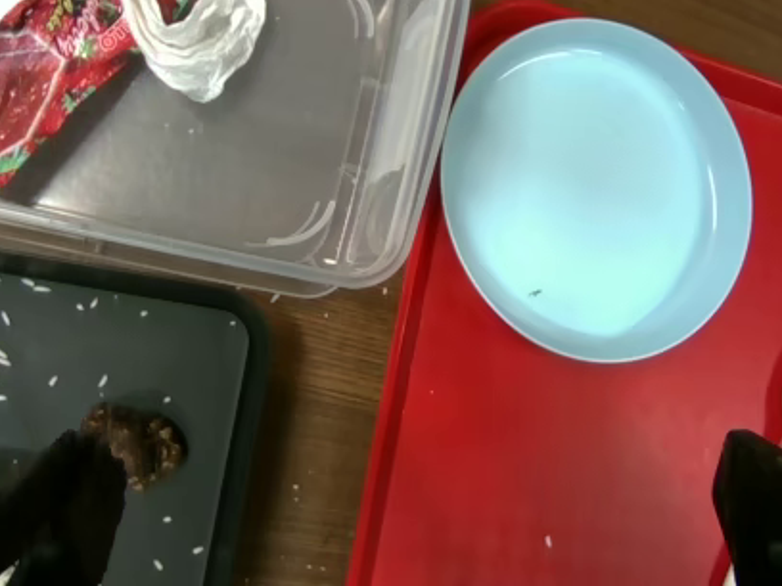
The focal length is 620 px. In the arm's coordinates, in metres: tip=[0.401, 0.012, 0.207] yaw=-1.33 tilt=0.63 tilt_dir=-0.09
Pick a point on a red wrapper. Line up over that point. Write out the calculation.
Red wrapper: at (62, 46)
Going straight down, the gripper lands at: (311, 370)
Gap right in the image ≈ -0.115 m
Gap up in the image ≈ 0.143 m
Image right, in the arm's axes = (cos(yaw), sin(yaw)) = (cos(-1.33), sin(-1.33)) = (0.238, -0.971)
Image up, in the arm's axes = (-sin(yaw), cos(yaw)) = (0.971, 0.238)
Move = gap right × image right + gap up × image up = -0.115 × (0.238, -0.971) + 0.143 × (0.971, 0.238) = (0.111, 0.146) m
New position = tip + move = (0.401, 0.012) + (0.111, 0.146) = (0.512, 0.158) m
Distance to move = √(0.111² + 0.146²) = 0.183 m
Lined up before moving (within 0.02 m)? 0.183 ≥ 0.02, so no
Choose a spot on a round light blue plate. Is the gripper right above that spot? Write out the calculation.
Round light blue plate: at (595, 171)
Going straight down, the gripper lands at: (311, 370)
Gap right in the image ≈ 0.154 m
Gap up in the image ≈ 0.110 m
Image right, in the arm's axes = (cos(yaw), sin(yaw)) = (cos(-1.33), sin(-1.33)) = (0.238, -0.971)
Image up, in the arm's axes = (-sin(yaw), cos(yaw)) = (0.971, 0.238)
Move = gap right × image right + gap up × image up = 0.154 × (0.238, -0.971) + 0.110 × (0.971, 0.238) = (0.143, -0.123) m
New position = tip + move = (0.401, 0.012) + (0.143, -0.123) = (0.544, -0.111) m
Distance to move = √(0.143² + (-0.123)²) = 0.189 m
Lined up (within 0.02 m)? 0.189 ≥ 0.02, so no
